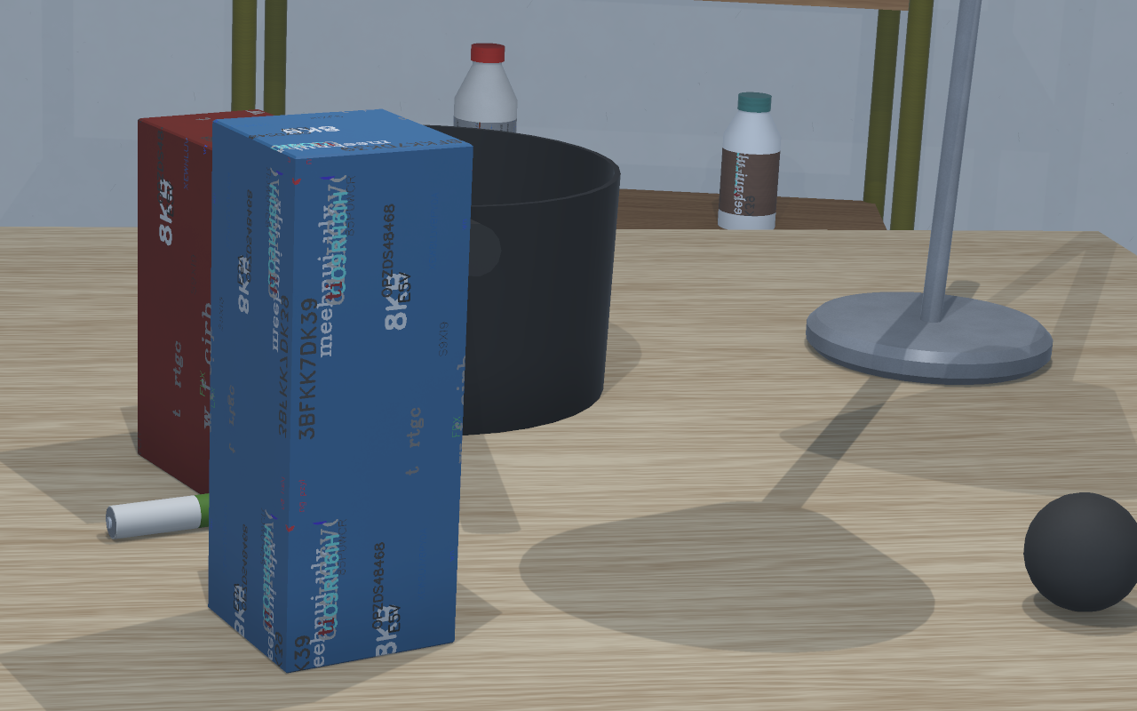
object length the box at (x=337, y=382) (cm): 21.0
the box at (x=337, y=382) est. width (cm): 10.1
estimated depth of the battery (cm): 109.8
